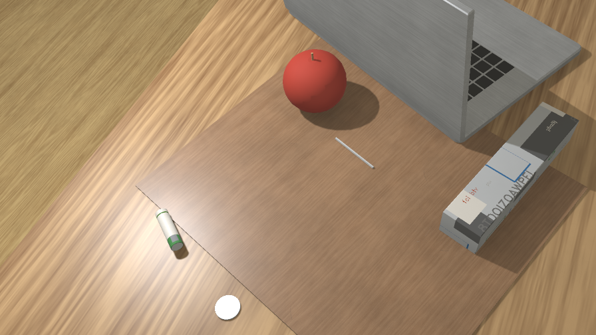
**Which is at less depth: the laptop at (440, 53) or the point at (318, 39)?**
the laptop at (440, 53)

**Let me know the depth of the box at (507, 177). (Unit: inches)**
around 23.1 inches

**distance from the laptop at (440, 53) to the coin at (227, 307), in inches?**
around 13.0 inches

**Judging from the image, how far is the box at (507, 177) from the point at (310, 52), in inches?**
around 10.4 inches

